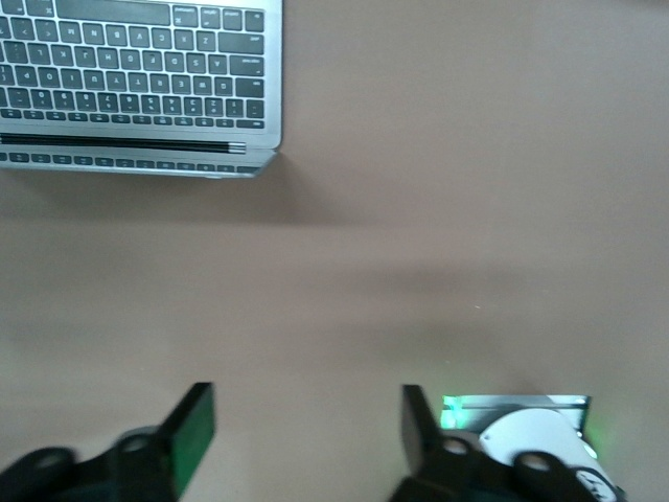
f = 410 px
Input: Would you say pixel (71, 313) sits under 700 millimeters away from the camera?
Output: yes
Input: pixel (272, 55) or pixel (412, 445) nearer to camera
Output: pixel (412, 445)
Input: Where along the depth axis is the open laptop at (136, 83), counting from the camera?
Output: 364 millimeters
